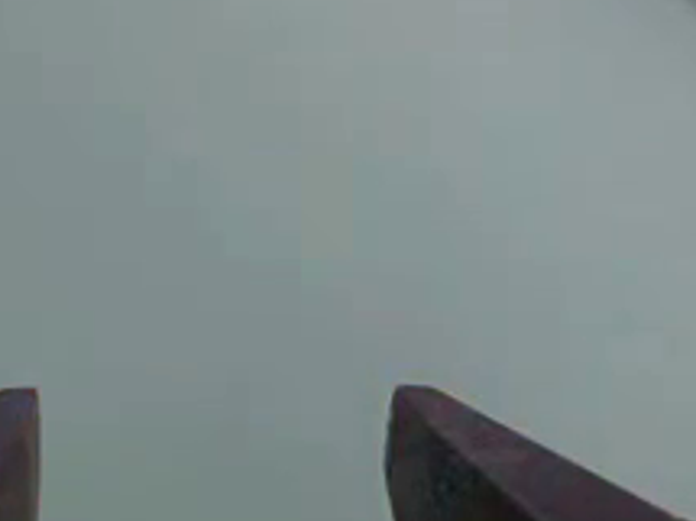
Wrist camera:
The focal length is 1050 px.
Operator: Depth reading at the spot at pixel [383, 101]? Reply in plain English.
Robot: From the viewpoint of this photo, the spot at pixel [383, 101] is 0.272 m away.
Operator: Quick one: depth of the spot at pixel [490, 312]? Reply in plain English.
Robot: From the lens, the spot at pixel [490, 312] is about 0.260 m away.
Operator: what depth is the spot at pixel [451, 237] at
Reply in plain English.
Robot: The range from the camera to the spot at pixel [451, 237] is 0.264 m.
Operator: If I'm looking through this camera, how far away is the spot at pixel [98, 21]? Reply in plain English.
Robot: The spot at pixel [98, 21] has a depth from the camera of 0.263 m.
Operator: I want to know how far the spot at pixel [322, 176] is from the camera. Reply in plain English.
Robot: From the lens, the spot at pixel [322, 176] is about 0.262 m away.
Operator: What's the range from the camera to the spot at pixel [212, 53]? Reply in plain English.
Robot: In this image, the depth of the spot at pixel [212, 53] is roughly 0.267 m.
